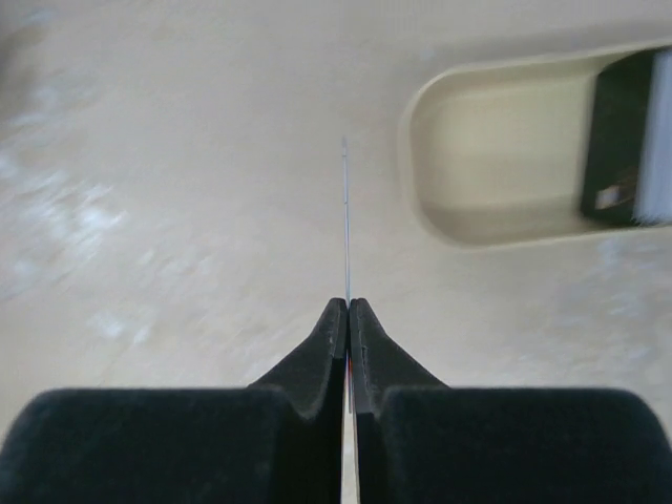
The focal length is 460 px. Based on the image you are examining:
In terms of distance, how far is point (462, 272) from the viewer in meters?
0.30

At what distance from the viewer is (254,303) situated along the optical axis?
0.31m

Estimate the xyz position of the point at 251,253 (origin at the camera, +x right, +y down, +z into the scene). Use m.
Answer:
(-0.056, 0.001, 0.309)

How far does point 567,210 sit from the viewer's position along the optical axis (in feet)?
0.94

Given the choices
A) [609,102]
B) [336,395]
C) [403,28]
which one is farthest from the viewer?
[403,28]

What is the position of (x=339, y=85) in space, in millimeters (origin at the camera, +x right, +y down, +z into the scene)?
(3, -107, 294)

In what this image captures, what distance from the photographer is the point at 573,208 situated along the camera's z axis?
0.29m

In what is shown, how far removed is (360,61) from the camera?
292 mm

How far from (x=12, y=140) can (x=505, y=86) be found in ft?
1.08

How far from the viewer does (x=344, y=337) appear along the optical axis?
0.352 ft

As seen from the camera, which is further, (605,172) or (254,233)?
(254,233)

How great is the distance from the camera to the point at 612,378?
0.29 metres

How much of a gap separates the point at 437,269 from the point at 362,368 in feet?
0.72

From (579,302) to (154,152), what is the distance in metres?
0.30

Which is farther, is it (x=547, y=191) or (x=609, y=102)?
(x=547, y=191)

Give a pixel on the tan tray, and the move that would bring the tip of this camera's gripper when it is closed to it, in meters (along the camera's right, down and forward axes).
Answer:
(456,147), offset (0.073, -0.085, 0.142)

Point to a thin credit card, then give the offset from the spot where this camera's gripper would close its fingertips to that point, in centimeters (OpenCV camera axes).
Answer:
[345, 210], offset (0.3, -4.5, 15.2)

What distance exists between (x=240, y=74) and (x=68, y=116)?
0.397 feet

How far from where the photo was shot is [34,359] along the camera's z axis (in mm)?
331
